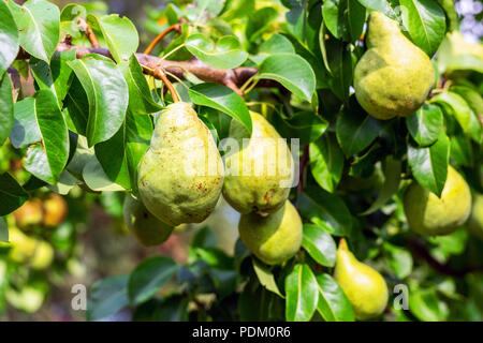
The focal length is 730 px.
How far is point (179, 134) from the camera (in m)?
0.54
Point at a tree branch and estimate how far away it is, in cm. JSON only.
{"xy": [183, 68], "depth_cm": 62.3}
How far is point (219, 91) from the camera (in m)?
0.59
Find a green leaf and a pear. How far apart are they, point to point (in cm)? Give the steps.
Green leaf: pixel (102, 95), depth ≈ 53.4 cm
Pear: pixel (180, 168), depth ≈ 52.8 cm
Gap in the image plane ≈ 7.9 cm
Depth gap = 53.4 - 52.8 = 0.6 cm
Straight-line distance = √(gap in the image plane² + depth gap²) = √(7.9² + 0.6²) = 7.9 cm
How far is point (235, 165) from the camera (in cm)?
59.0
